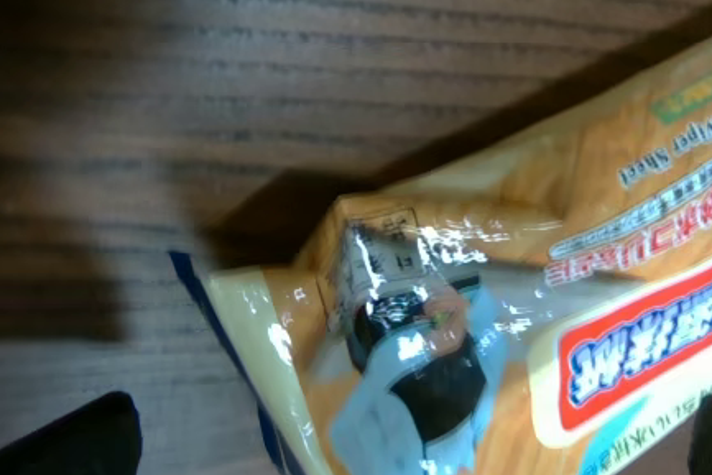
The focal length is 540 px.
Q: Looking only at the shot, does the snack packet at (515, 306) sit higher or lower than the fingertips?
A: higher
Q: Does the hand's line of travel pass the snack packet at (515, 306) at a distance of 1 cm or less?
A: nope
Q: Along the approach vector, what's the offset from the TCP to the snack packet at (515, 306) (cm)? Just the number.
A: 1.4
